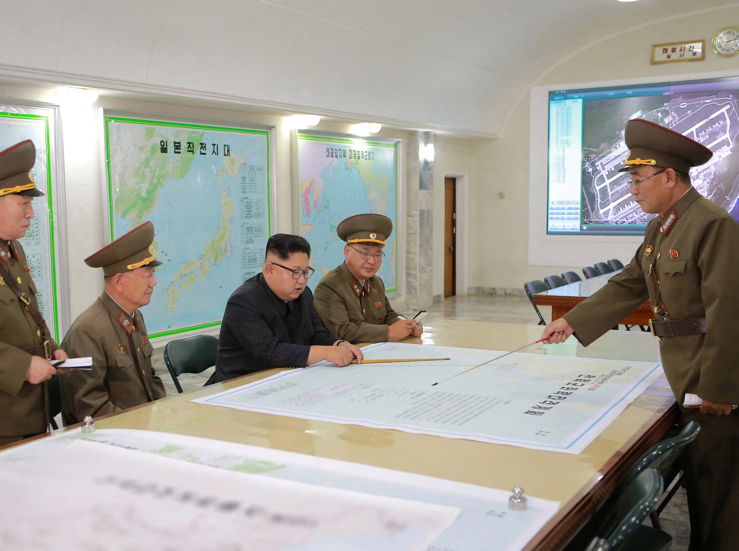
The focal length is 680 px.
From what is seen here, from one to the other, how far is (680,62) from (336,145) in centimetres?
579

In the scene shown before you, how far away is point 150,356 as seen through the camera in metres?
2.86

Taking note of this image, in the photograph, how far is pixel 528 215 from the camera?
39.3ft

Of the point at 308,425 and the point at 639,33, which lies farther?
the point at 639,33

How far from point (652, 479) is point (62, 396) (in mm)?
2134

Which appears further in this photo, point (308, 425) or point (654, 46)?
point (654, 46)

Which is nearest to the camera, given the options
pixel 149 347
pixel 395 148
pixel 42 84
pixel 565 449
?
pixel 565 449

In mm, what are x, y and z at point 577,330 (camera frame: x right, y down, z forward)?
(914, 242, 2973)

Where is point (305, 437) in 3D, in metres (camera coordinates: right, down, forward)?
(-0.18, 0.47, 1.96)

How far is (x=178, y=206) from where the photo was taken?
6.61 metres

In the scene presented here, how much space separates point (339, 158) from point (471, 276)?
4723 mm

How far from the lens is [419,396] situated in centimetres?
238

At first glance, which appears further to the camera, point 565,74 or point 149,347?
point 565,74

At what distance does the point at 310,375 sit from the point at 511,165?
10028 millimetres

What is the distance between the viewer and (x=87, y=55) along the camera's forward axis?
5.45m

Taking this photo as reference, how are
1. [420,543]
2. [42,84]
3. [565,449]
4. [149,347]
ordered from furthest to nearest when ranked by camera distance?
1. [42,84]
2. [149,347]
3. [565,449]
4. [420,543]

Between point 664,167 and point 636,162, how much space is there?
0.35 ft

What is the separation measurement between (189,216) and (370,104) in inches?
129

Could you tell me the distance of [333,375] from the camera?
9.00 feet

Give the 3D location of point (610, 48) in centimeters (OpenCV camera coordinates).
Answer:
(393, -370, 1105)

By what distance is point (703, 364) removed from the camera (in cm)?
235

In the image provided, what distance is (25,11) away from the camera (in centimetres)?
489

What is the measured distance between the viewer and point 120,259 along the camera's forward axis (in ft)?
8.99
